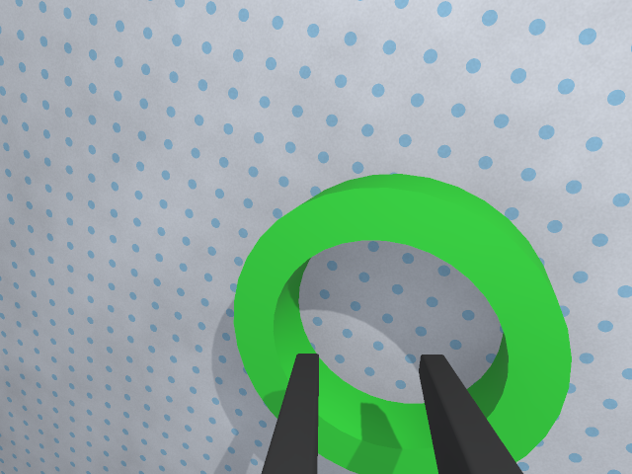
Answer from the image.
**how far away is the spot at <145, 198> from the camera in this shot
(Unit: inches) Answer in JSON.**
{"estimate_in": 7.1}

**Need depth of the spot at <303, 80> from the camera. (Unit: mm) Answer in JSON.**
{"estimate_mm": 142}

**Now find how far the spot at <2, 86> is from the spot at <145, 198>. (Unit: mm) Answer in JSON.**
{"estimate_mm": 86}

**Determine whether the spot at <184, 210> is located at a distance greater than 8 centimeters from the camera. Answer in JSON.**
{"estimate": true}

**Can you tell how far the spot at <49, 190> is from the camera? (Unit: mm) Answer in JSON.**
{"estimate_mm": 198}

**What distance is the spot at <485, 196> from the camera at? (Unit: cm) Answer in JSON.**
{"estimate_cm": 13.3}

